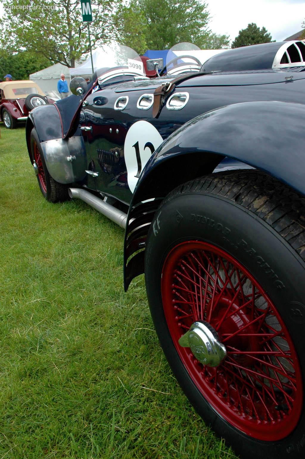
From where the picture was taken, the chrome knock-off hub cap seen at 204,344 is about 0.867 metres away.
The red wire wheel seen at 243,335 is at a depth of 0.857 metres.
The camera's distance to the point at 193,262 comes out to 0.921 metres.
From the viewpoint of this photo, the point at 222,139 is 0.818 metres away.
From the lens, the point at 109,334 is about 1.207 metres away.
